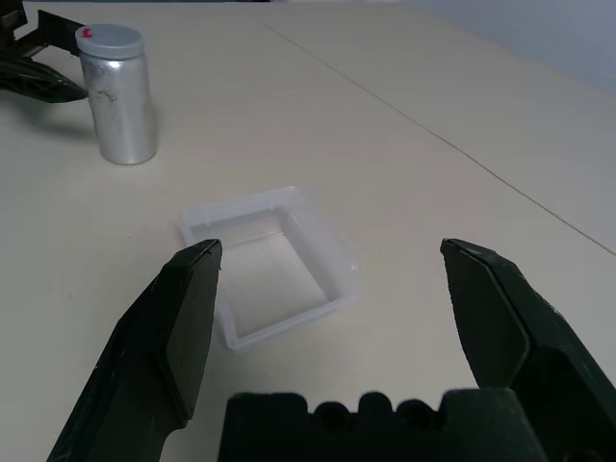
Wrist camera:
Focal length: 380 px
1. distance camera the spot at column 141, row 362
75 millimetres
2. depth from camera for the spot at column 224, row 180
383 millimetres
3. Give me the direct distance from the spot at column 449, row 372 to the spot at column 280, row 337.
124 millimetres
